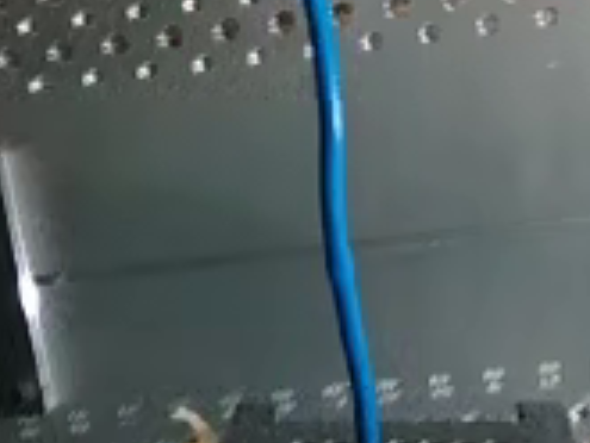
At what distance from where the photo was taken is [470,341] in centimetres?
38.6

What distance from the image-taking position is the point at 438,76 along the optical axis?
14.82 inches

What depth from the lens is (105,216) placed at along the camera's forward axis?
0.404m

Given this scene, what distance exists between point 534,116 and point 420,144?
0.041 metres

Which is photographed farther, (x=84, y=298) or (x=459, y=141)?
(x=84, y=298)

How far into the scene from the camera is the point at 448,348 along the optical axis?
38.8cm

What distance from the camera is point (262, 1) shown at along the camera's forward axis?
38.3cm

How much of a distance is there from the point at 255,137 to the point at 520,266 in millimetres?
105

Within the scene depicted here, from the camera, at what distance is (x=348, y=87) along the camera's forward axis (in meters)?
0.382

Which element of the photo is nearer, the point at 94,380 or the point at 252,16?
the point at 252,16

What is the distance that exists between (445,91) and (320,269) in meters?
0.078

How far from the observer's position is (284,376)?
401 mm

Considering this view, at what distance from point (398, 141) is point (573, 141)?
61 mm

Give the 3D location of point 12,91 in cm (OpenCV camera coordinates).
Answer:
(-10.1, -4.6, 40.4)

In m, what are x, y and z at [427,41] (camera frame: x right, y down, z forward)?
(0.046, -0.062, 0.376)

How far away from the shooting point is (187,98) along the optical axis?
15.47 inches

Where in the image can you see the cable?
(334,208)
